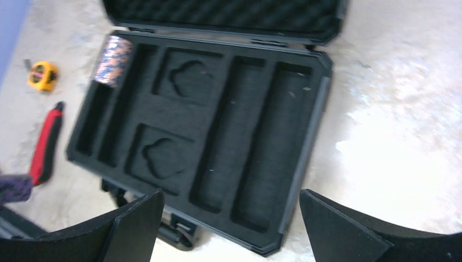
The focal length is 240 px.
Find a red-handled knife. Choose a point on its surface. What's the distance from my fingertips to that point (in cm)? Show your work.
Where the fingertips would meet: at (231, 192), depth ~ 14.6 cm
Red-handled knife: at (41, 171), depth ~ 41.5 cm
Forward = object depth - fingertip depth = 41.5 - 14.6 = 26.9 cm
Right of the fingertips ~ -34.2 cm
Down from the fingertips ~ 3.1 cm
Straight-line distance = sqrt(forward**2 + right**2 + down**2) = sqrt(26.9**2 + (-34.2)**2 + 3.1**2) = 43.6 cm
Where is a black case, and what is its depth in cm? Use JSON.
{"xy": [201, 131], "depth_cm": 27.0}
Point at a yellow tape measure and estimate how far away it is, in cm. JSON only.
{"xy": [42, 77], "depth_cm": 46.1}
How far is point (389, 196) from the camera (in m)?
0.24
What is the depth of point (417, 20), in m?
0.26
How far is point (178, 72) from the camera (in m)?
0.32
